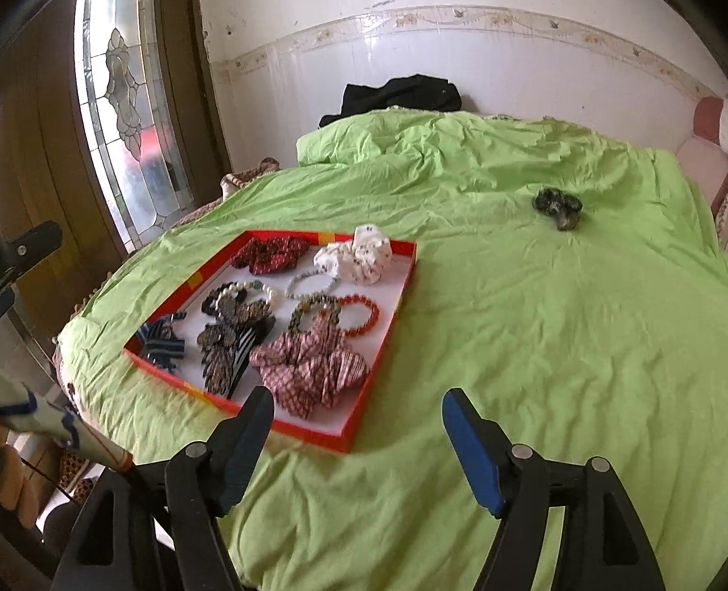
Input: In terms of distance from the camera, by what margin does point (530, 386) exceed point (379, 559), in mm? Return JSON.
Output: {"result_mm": 90}
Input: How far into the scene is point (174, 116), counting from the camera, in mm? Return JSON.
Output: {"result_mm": 809}
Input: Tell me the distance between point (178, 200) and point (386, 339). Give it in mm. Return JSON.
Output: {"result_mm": 1119}
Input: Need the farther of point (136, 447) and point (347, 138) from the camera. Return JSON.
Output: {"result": "point (347, 138)"}
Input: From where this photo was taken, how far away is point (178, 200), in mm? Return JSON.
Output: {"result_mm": 956}
